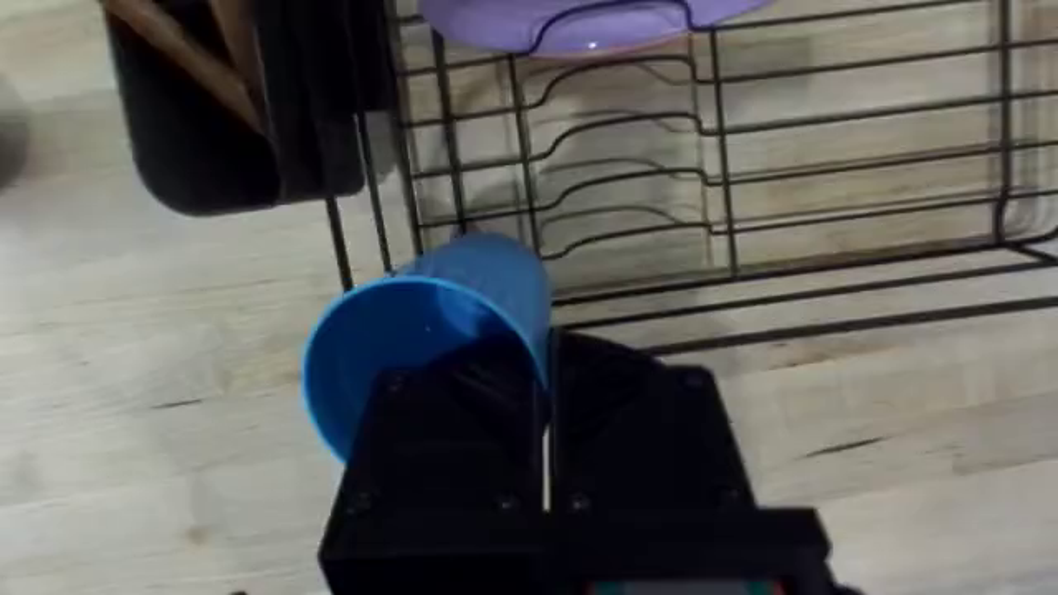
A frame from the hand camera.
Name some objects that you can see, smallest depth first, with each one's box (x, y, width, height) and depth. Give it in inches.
- wooden utensil: [210, 0, 51, 93], 8.5 in
- wooden utensil: [99, 0, 164, 134], 8.6 in
- black utensil holder: [106, 0, 284, 215], 10.3 in
- black wire dish rack: [357, 0, 701, 355], 13.8 in

